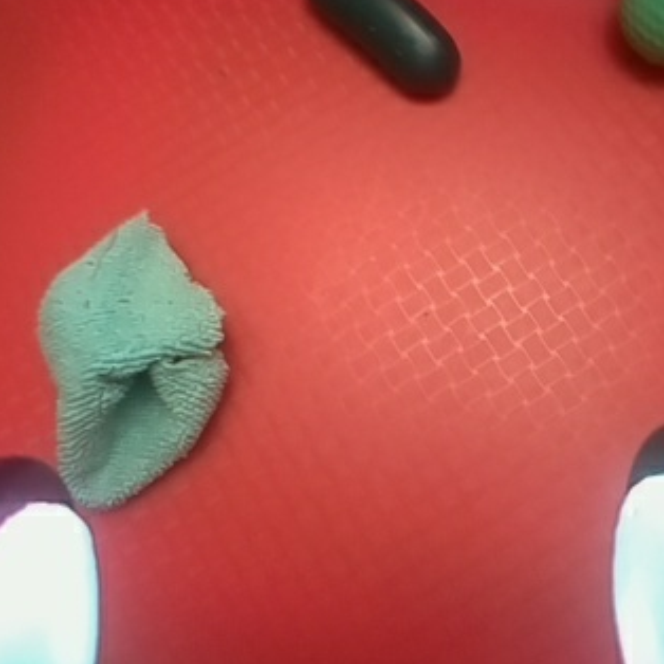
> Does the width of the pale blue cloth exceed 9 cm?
no
